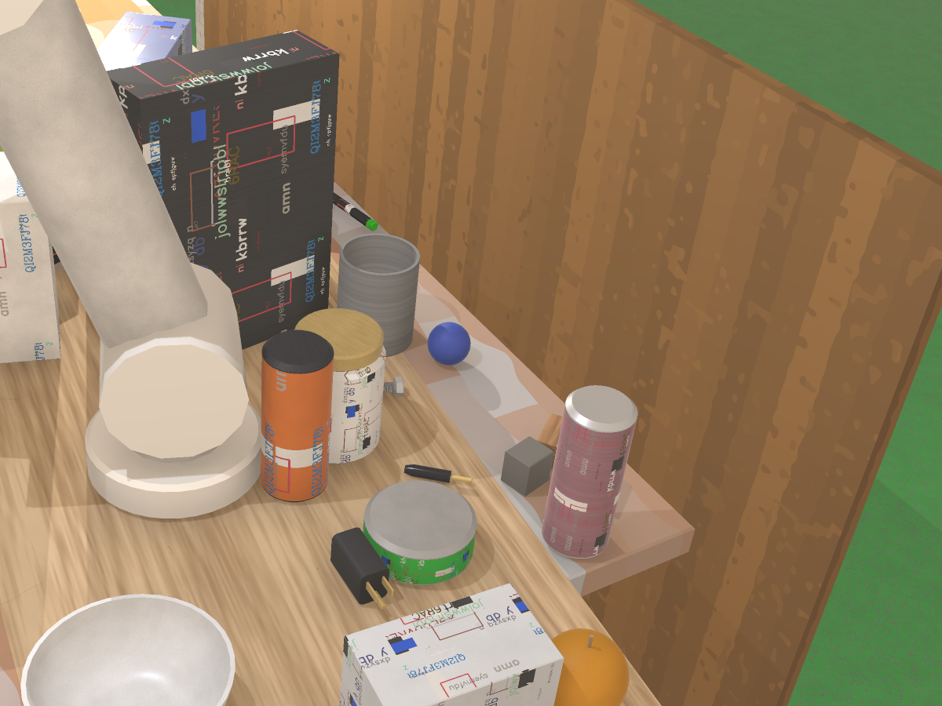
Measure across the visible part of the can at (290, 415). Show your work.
True size ≈ 5.1 cm
Endpoints: (262, 415), (331, 416)
Size in pixels = sqrt((331 - 262)^2 + (416 - 415)^2) = 69 px
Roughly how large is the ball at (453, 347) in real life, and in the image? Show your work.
True size ≈ 3.9 cm
Endpoints: (434, 328), (464, 359)
Size in pixels = sqrt((464 - 434)^2 + (359 - 328)^2) = 43 px
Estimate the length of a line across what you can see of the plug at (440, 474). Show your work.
True size ≈ 5.6 cm
Endpoints: (404, 468), (472, 480)
Size in pixels = sqrt((472 - 404)^2 + (480 - 468)^2) = 69 px
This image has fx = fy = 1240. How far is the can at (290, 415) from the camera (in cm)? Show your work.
Distance from the camera = focal length * true size / size in pixels = 1240 * 5.1 / 69 = 91.7 cm
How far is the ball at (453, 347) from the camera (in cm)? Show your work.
Distance from the camera = focal length * true size / size in pixels = 1240 * 3.9 / 43 = 112.5 cm
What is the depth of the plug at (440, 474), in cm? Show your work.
Distance from the camera = focal length * true size / size in pixels = 1240 * 5.6 / 69 = 100.6 cm
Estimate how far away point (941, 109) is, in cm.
426.9
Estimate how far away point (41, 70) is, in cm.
74.8
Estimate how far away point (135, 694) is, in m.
0.805
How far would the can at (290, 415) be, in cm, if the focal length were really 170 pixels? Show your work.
Distance from the camera = focal length * true size / size in pixels = 170 * 5.1 / 69 = 12.6 cm
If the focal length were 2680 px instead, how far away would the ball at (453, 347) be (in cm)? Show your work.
Distance from the camera = focal length * true size / size in pixels = 2680 * 3.9 / 43 = 243.1 cm
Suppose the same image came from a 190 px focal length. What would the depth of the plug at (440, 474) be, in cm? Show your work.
Distance from the camera = focal length * true size / size in pixels = 190 * 5.6 / 69 = 15.4 cm
